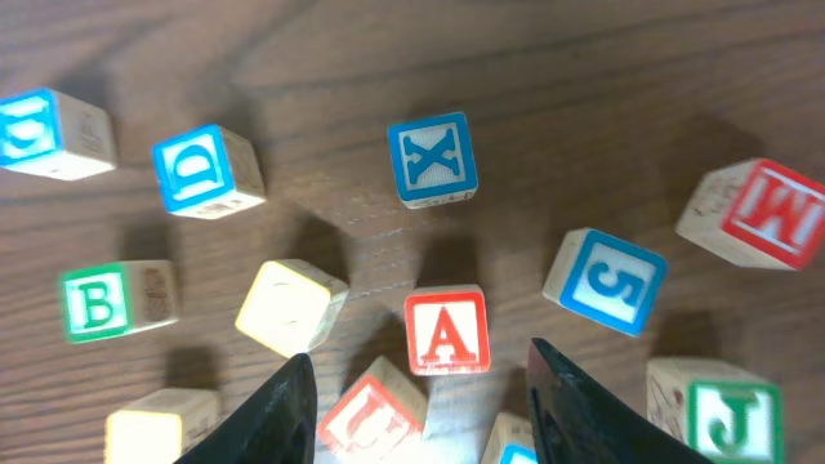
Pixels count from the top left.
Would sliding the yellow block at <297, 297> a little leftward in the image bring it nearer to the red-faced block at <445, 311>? No
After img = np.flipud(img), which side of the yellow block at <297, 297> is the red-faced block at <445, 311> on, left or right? Right
